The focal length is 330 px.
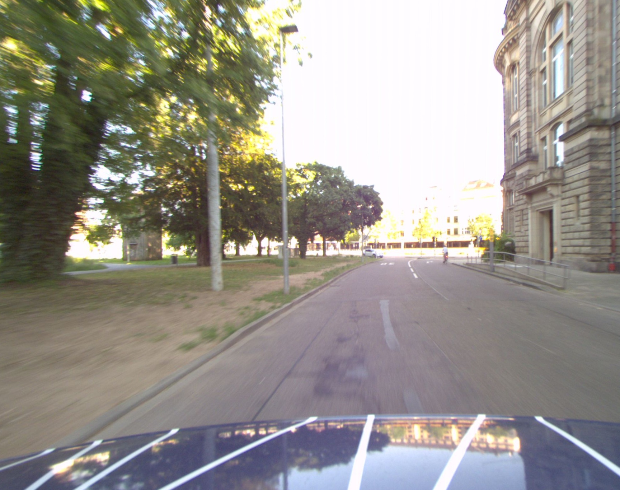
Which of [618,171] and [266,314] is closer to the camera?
[266,314]

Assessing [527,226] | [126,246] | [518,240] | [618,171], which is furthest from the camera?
[126,246]

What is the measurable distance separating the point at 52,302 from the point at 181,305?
114 inches

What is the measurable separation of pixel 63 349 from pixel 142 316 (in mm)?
2206

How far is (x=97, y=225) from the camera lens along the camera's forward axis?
12649 mm

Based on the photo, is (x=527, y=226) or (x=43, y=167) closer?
(x=43, y=167)

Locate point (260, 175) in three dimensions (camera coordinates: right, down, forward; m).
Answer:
(-3.00, -4.64, 23.25)

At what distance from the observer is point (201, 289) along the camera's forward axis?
12.3 meters

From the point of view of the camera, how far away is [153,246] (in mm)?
47303

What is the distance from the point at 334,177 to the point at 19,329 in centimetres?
2803

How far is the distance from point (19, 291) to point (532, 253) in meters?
21.9

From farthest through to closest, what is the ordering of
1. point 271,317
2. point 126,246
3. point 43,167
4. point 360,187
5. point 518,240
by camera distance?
point 126,246 → point 360,187 → point 518,240 → point 43,167 → point 271,317

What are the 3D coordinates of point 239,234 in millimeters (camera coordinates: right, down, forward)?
(-4138, -645, 22112)

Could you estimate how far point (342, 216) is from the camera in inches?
1258

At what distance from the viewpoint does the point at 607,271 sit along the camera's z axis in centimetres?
1212

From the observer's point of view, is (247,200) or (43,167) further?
(247,200)

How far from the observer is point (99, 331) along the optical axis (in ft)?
23.0

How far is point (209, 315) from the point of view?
8.41 meters

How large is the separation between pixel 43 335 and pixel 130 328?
1.25 metres

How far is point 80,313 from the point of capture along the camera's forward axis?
27.3ft

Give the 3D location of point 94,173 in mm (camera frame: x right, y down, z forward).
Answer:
(-6879, -2341, 12496)

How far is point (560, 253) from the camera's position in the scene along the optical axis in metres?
14.5

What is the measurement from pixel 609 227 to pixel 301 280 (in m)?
14.4
